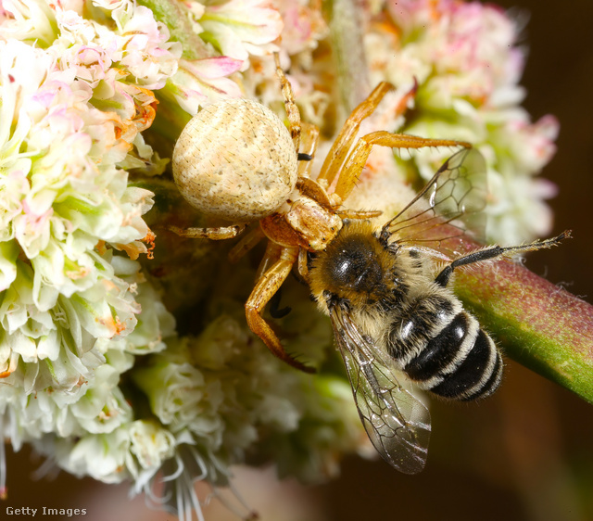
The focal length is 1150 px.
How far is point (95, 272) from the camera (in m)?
0.046
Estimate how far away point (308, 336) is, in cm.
5.9
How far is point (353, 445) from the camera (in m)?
0.068
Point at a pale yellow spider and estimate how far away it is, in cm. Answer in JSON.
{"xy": [275, 184], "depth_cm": 5.0}
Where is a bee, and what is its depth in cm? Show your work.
Position in the image: (411, 310)
Edge pixels: (389, 463), (447, 159)
Span in pixels = √((447 - 389)² + (463 - 159)²) = 309 px
True span ≈ 1.4 cm
Distance from the camera = focal length · true span / span in pixels = 1150 · 1.4 / 309 = 5.2 cm
